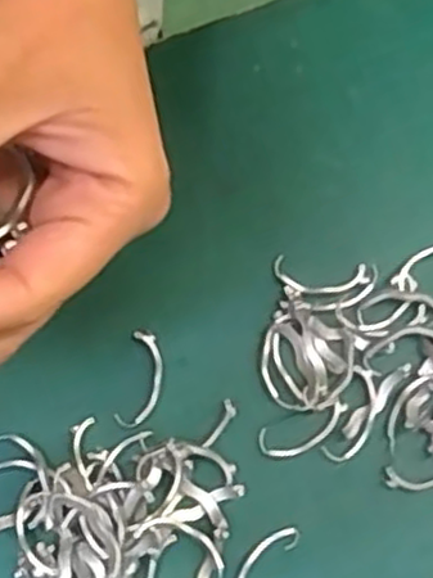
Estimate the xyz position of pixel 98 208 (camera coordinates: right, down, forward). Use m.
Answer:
(-0.027, -0.019, 0.194)

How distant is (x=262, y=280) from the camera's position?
31.3 cm

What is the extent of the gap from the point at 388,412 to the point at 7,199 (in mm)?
160

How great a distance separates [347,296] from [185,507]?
0.305 ft

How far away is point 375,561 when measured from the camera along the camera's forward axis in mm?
293

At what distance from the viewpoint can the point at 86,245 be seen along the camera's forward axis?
192mm

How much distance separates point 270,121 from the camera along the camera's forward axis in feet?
1.079

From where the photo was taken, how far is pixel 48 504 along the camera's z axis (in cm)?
28.8

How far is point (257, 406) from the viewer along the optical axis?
30.4 cm

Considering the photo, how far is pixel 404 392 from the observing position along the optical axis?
30.3 cm

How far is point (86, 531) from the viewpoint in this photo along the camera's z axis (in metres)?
0.288

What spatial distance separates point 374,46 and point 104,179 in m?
0.179

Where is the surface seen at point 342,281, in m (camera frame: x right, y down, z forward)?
(0.046, -0.003, 0.312)

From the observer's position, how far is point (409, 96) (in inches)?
12.99

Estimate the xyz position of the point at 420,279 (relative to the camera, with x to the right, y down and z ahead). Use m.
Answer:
(0.075, -0.004, 0.312)

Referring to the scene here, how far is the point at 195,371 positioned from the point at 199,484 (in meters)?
0.039

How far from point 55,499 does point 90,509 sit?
1.3 cm
